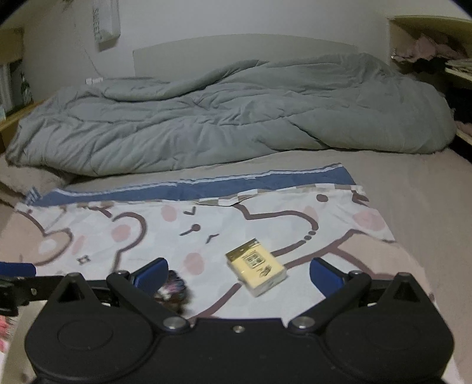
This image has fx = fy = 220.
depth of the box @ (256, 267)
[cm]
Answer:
27.7 cm
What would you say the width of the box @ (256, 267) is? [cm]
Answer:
5.5 cm
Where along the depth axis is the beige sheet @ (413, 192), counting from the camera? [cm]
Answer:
41.3 cm
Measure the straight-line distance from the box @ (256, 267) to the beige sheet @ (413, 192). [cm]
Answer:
43.7 cm
